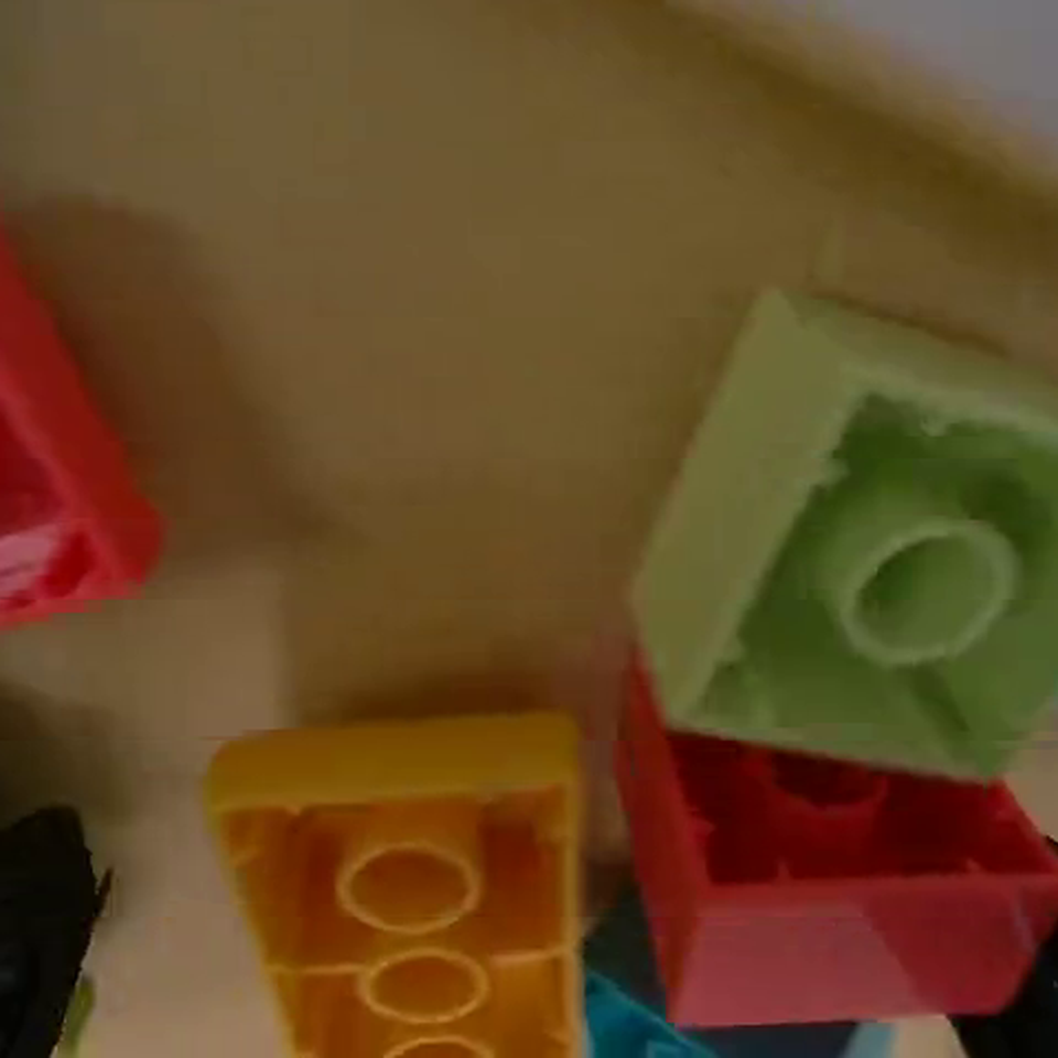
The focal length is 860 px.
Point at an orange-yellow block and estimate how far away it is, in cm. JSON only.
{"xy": [404, 854], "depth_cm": 8.9}
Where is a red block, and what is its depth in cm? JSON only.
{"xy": [821, 891], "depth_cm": 7.1}
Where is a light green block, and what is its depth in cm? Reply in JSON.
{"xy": [913, 530], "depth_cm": 6.5}
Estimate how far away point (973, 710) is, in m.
0.075
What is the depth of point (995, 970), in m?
0.077
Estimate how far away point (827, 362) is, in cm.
6.1
